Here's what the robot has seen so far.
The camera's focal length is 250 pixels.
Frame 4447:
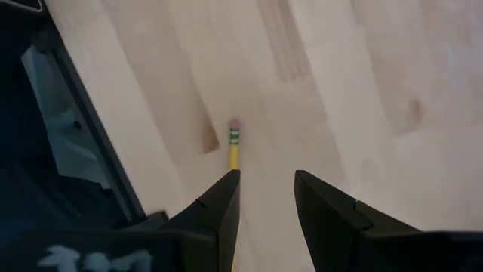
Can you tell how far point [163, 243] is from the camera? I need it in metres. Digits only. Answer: 0.034
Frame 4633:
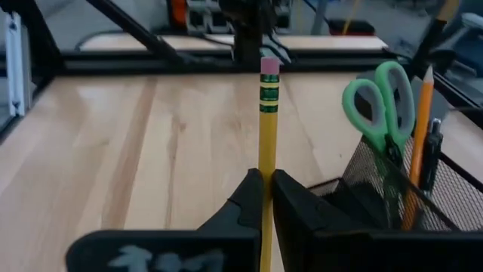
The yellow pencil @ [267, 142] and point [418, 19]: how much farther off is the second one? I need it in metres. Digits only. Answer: 3.280
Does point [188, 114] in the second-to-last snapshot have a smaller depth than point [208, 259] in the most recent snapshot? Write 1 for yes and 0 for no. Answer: 0
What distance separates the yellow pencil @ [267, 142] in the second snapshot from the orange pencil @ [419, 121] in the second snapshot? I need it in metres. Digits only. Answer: 0.164
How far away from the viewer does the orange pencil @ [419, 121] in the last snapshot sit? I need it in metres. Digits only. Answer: 0.193
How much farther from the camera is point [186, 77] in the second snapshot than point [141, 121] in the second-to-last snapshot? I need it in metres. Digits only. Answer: 0.245
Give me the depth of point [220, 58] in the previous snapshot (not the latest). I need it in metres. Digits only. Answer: 0.200
